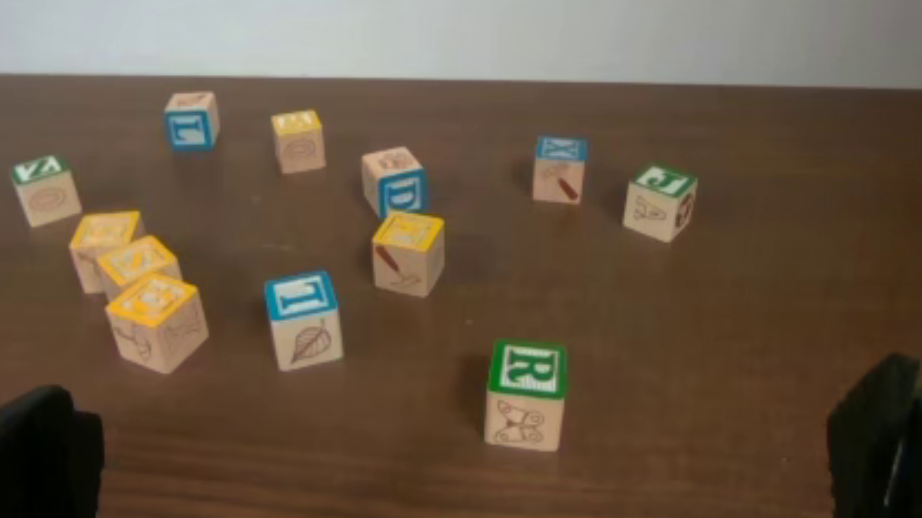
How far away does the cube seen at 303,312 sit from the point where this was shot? 329 millimetres
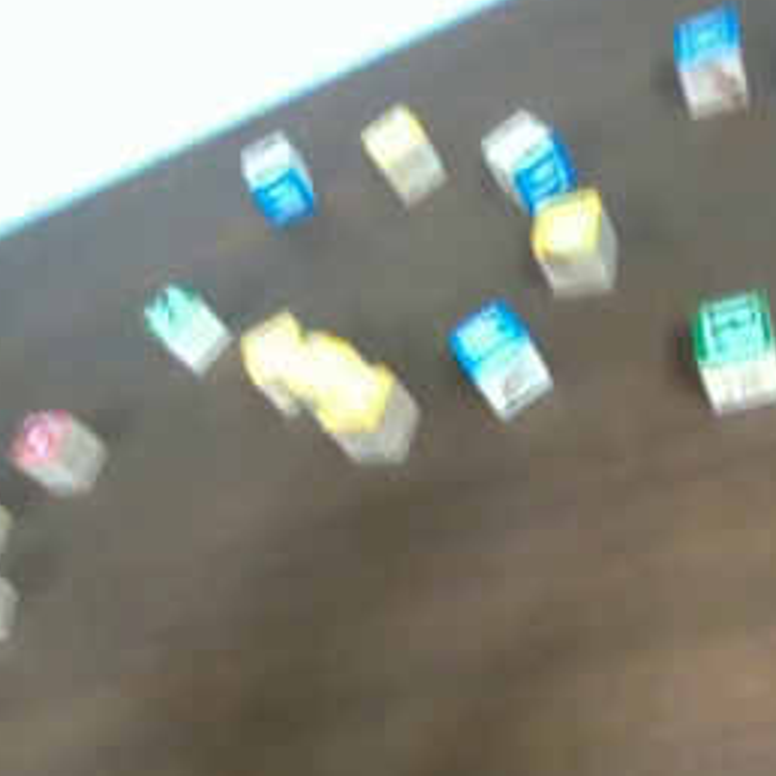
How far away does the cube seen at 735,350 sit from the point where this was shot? 387 millimetres
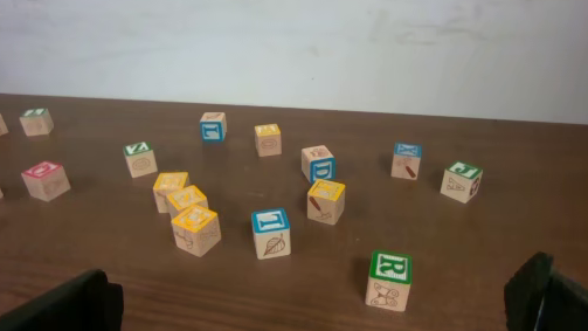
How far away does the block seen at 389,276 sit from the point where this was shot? 280 millimetres
